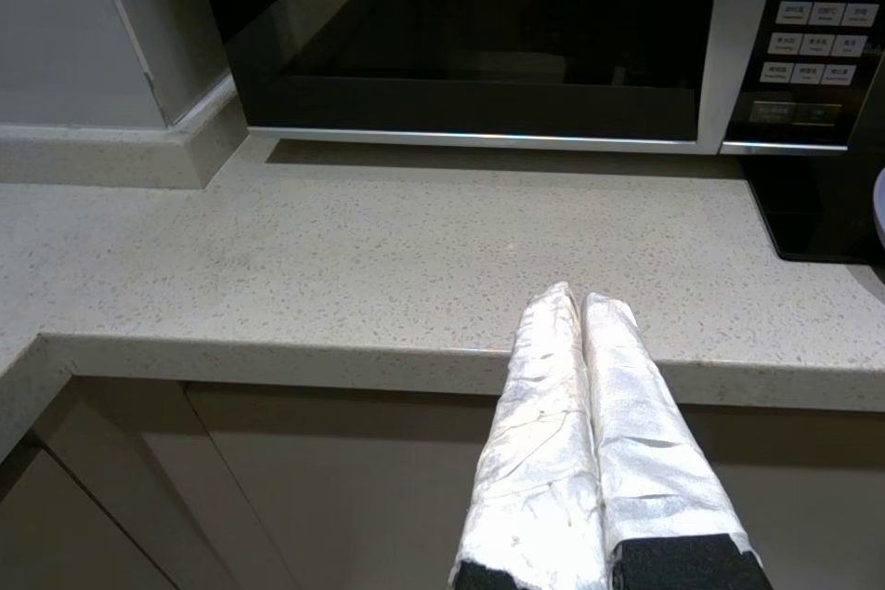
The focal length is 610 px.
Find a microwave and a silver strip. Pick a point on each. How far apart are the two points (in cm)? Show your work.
Microwave: at (709, 77), depth ≈ 44.2 cm
Silver strip: at (735, 147), depth ≈ 48.1 cm
Offset across the image ≈ 5.0 cm
Depth offset = 48.1 − 44.2 = 3.9 cm
Straight-line distance = √(offset across the image² + depth offset²) = √(5.0² + 3.9²) = 6.3 cm
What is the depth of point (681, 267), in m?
0.415
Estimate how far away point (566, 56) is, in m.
0.446
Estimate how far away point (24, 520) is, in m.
0.411
